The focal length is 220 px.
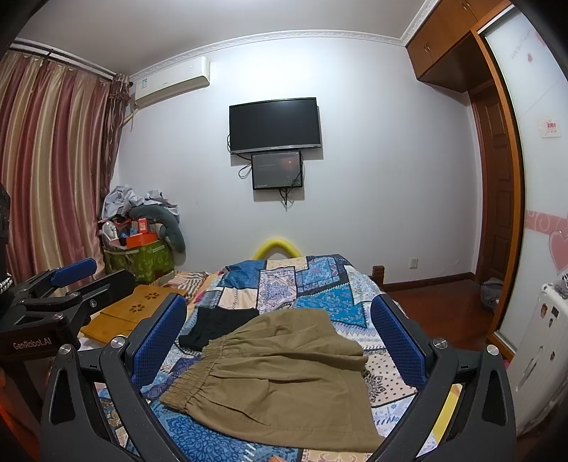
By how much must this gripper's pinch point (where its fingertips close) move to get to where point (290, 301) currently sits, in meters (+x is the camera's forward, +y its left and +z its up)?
(0.643, -0.043, -0.203)

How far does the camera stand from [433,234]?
1706mm

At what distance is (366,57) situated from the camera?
143.1 cm

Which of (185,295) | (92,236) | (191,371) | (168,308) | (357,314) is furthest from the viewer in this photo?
(92,236)

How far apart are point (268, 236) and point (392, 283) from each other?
49.25 inches

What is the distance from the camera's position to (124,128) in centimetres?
180.2

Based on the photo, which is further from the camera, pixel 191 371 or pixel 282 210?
pixel 282 210

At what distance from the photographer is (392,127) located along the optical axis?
156.1cm

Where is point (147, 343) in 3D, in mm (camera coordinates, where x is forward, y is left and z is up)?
(71, 54, -45)

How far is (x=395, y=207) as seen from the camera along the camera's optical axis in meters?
1.70

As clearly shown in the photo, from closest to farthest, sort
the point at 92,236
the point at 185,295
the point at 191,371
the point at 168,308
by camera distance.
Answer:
the point at 168,308 → the point at 191,371 → the point at 185,295 → the point at 92,236

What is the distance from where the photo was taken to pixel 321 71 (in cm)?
151.9

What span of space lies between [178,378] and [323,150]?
175.6cm

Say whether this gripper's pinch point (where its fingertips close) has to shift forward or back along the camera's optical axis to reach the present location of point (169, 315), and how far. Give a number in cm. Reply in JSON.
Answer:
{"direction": "back", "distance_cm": 3.7}

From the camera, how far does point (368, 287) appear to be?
78.7 cm

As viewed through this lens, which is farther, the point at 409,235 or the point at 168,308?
the point at 409,235

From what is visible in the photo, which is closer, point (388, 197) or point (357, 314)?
point (357, 314)

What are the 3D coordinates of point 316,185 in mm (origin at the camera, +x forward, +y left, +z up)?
(1737, -315, 407)

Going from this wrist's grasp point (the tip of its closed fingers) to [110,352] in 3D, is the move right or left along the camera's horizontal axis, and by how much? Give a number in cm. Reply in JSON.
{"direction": "left", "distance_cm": 6.6}

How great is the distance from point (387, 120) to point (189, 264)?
2264mm

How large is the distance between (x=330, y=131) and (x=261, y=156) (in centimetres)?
61.2

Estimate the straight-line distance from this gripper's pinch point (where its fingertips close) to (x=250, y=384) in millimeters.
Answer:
292

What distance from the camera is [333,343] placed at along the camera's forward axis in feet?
1.55

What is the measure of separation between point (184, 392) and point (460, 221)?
2.46m

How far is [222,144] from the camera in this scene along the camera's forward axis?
5.750ft

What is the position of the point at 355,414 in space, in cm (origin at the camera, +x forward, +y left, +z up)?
(27.3, -13.8, -31.6)

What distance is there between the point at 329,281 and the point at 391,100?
1.73 meters
